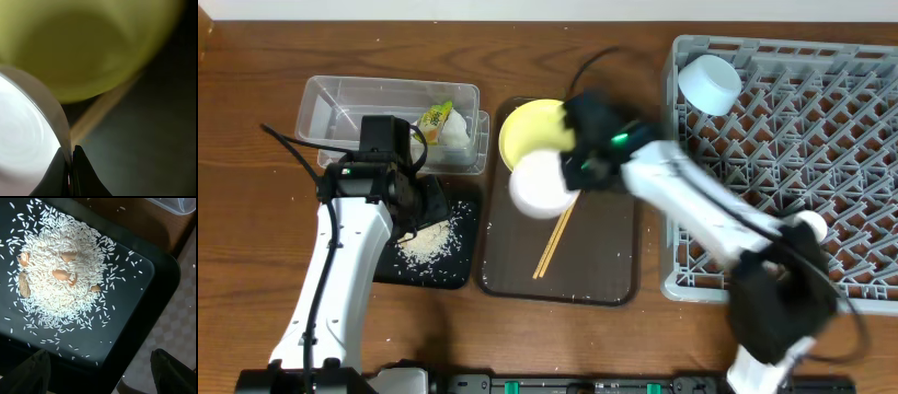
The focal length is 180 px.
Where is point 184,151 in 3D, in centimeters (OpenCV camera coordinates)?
(8.2, 5.1, 18.6)

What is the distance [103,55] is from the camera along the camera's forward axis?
17.3 cm

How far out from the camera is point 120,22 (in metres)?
0.169

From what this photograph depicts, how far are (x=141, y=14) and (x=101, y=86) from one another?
0.074 m

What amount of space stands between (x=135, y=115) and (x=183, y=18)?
96 millimetres

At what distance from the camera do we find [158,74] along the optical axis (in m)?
0.177

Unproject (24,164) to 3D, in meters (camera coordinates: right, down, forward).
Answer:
(-0.056, 0.051, 0.129)

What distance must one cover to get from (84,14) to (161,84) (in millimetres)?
99

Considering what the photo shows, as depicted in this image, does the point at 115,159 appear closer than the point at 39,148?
No

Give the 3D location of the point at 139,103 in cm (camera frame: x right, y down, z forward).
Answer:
(3.9, 0.6, 18.1)

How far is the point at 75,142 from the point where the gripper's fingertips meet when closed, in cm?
9.7

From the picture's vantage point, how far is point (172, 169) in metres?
0.189

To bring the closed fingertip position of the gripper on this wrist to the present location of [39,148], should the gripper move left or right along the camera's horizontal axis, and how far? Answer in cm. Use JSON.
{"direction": "left", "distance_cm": 2.6}

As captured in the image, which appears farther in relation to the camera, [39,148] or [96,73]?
[96,73]

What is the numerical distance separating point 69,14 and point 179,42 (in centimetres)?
10.4

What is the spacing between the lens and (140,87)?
179 millimetres

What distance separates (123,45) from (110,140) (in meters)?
0.094

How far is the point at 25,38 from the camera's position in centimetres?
17.4

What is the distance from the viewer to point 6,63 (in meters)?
0.176

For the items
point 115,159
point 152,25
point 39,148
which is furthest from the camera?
point 115,159

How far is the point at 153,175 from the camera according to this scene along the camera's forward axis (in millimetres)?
190

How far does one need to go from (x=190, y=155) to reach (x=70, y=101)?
4.97 inches

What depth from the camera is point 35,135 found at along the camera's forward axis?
0.122 m

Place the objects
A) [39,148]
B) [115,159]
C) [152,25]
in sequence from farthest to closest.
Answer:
[115,159]
[152,25]
[39,148]

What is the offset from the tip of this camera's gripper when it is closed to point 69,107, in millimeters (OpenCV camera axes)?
(-13, -25, 90)

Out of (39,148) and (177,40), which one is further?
(177,40)

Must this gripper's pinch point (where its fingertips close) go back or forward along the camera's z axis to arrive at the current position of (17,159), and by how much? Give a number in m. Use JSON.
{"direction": "forward", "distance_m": 0.035}
